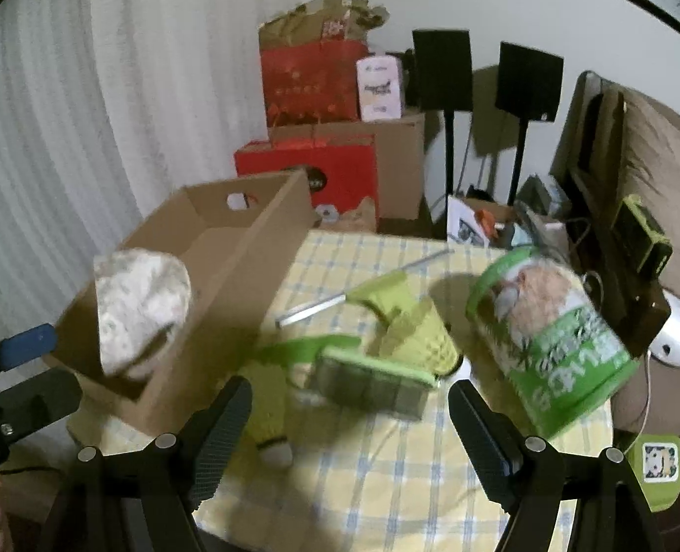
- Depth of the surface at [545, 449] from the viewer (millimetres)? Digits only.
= 59
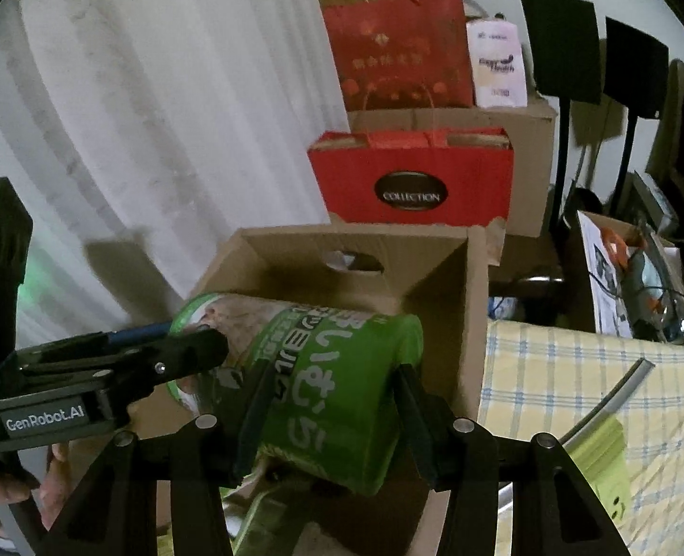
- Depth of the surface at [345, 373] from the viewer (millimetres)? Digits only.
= 103
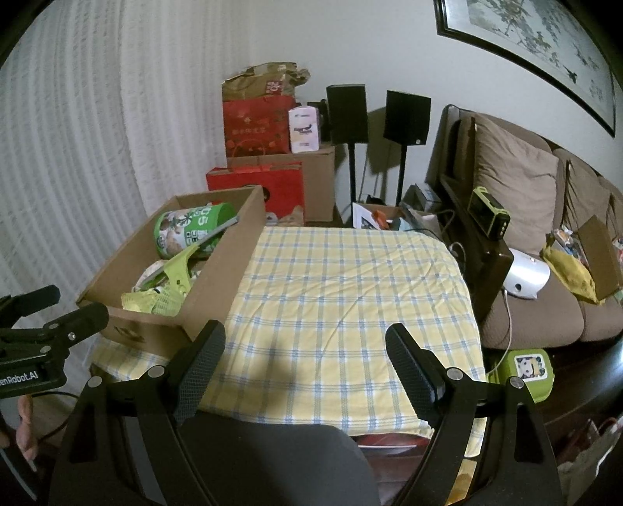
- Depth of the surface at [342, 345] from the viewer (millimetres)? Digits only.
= 297
